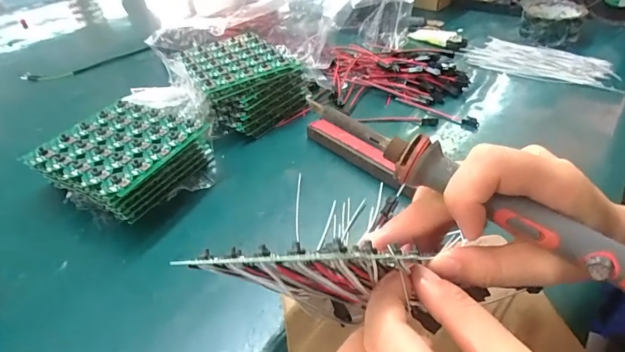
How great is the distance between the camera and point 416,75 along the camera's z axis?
507 millimetres

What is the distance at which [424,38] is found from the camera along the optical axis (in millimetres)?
635

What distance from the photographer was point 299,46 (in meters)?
0.514

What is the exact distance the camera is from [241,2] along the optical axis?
25.50 inches

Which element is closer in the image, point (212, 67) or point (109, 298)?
point (109, 298)

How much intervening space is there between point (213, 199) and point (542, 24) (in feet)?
1.732

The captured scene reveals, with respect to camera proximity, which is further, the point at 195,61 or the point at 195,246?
the point at 195,61

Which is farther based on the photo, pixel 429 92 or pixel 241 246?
pixel 429 92

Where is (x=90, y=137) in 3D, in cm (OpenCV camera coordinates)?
(-20.0, -3.5, 36.8)

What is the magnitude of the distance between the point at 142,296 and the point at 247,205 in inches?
4.41

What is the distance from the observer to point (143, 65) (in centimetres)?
63.4

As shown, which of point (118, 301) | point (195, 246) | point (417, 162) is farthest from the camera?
point (195, 246)

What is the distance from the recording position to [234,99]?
1.426 ft

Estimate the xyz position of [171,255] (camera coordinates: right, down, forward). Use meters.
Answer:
(-0.110, 0.063, 0.320)

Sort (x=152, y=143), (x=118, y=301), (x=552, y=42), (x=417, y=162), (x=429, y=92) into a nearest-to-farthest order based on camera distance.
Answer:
1. (x=417, y=162)
2. (x=118, y=301)
3. (x=152, y=143)
4. (x=429, y=92)
5. (x=552, y=42)

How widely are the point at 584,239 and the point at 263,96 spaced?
0.342m

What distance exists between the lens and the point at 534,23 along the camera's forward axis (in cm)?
58.8

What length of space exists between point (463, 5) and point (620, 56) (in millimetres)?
278

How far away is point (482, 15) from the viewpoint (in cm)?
70.4

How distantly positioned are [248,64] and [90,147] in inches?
7.40

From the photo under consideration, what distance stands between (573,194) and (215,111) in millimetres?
363

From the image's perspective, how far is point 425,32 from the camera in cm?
64.7

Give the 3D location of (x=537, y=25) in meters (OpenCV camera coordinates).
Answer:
(0.323, -0.217, 0.588)
